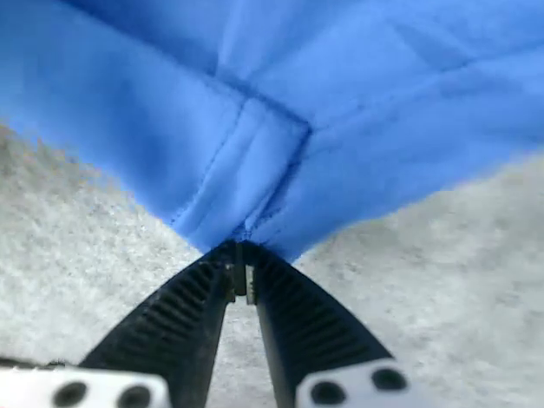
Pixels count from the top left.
Operator: how far apart the surface at (x=38, y=66) and the blue shirt near (x=256, y=109)
Robot: about 2.5 in
Operator: how far apart the surface at (x=301, y=194) and the surface at (x=368, y=388)
Robot: about 2.6 in
Operator: how far apart the surface at (x=444, y=236) and the surface at (x=27, y=361)
Robot: about 9.6 in
Operator: how far apart the surface at (x=125, y=148) and the surface at (x=180, y=225)
Robot: about 1.3 in
Operator: From where this photo was taken, how far away is the blue shirt near (x=256, y=109)?
Robot: about 4.7 in
Operator: At what distance from the camera does the surface at (x=180, y=225) appear?
Robot: about 5.5 in
Operator: Please tell me the depth of the surface at (x=444, y=236) as seen from the camera.
Robot: about 5.2 in
